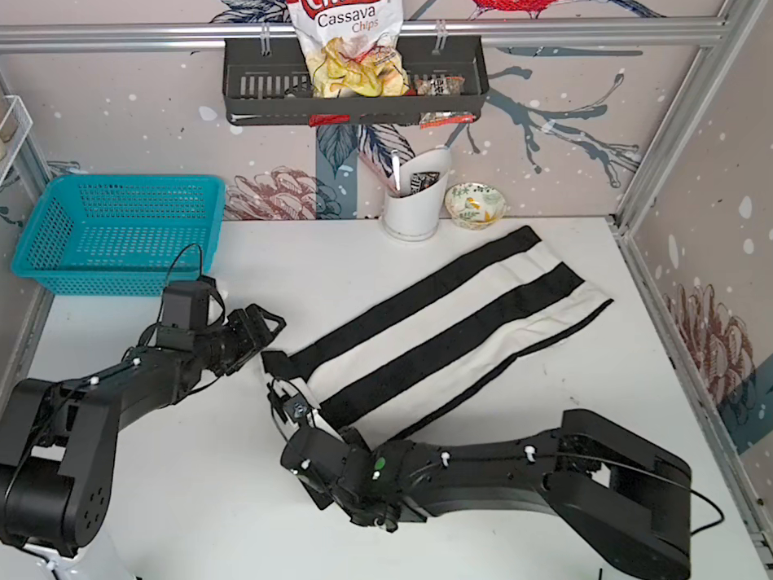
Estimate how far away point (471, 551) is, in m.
0.84
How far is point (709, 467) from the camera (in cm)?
91.4
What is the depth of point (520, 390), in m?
0.99
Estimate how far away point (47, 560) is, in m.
0.52
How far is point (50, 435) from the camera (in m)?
0.54
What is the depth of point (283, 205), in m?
1.26
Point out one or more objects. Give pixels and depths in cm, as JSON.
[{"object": "black white striped pillowcase", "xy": [377, 370], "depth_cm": 100.2}, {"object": "small floral ceramic bowl", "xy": [469, 204], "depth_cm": 126.0}, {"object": "teal plastic basket", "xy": [87, 235], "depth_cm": 123.3}, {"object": "white utensil holder cup", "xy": [411, 213], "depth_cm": 115.9}]
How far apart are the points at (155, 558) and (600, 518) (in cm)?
61.2
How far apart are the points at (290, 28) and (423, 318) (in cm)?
53.6
